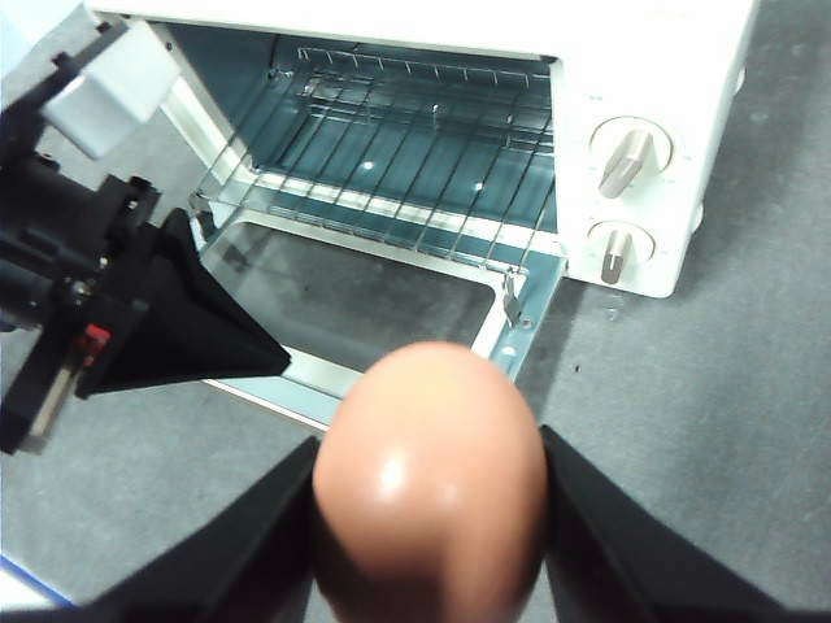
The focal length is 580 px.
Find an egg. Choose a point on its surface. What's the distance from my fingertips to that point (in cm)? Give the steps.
Where the fingertips would meet: at (430, 450), depth ≈ 12.3 cm
Egg: at (431, 474), depth ≈ 8.8 cm
Forward = object depth - fingertip depth = 8.8 - 12.3 = -3.5 cm
Right of the fingertips ≈ 0.0 cm
Down from the fingertips ≈ -0.5 cm
Distance = sqrt(forward^2 + right^2 + down^2) = sqrt((-3.5)^2 + 0.0^2 + (-0.5)^2) = 3.5 cm
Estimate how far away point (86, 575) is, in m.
0.383
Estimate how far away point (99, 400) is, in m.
0.451
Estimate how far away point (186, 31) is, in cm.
38.5
